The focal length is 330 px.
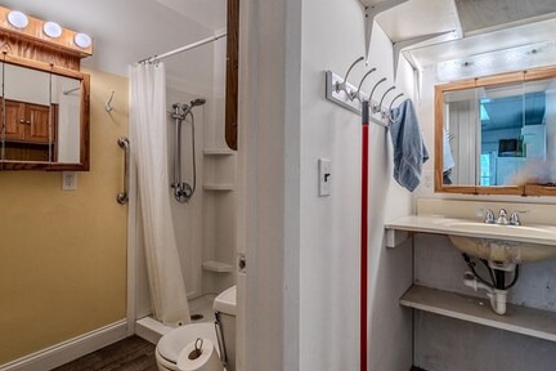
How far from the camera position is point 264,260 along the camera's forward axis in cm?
100

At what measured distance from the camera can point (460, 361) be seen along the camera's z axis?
6.47 ft

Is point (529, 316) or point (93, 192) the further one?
point (93, 192)

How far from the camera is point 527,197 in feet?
5.89

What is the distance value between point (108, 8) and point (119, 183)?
4.04 ft

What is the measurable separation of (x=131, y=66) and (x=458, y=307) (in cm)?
263

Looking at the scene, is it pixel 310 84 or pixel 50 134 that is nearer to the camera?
pixel 310 84

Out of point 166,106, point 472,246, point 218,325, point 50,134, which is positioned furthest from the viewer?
point 166,106

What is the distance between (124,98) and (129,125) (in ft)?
0.64

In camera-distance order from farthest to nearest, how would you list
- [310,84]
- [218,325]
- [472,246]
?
[472,246] → [218,325] → [310,84]

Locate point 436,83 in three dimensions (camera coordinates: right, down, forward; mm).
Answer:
(1032, -666, 2052)

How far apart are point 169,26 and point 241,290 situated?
2.43 m

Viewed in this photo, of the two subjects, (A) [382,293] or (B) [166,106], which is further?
(B) [166,106]

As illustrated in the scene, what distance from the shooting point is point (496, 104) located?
6.12 ft

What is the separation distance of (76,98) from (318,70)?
1747 mm

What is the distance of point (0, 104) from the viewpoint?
1835mm

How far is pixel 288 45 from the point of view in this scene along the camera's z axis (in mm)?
944

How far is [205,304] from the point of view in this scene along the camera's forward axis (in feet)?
9.44

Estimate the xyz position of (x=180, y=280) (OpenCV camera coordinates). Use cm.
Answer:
(-71, 69, 245)

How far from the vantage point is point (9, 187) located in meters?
1.92

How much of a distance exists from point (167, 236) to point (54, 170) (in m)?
0.81

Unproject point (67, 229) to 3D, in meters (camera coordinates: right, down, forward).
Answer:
(-1.35, 0.28, 2.17)

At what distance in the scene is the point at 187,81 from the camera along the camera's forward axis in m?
2.76
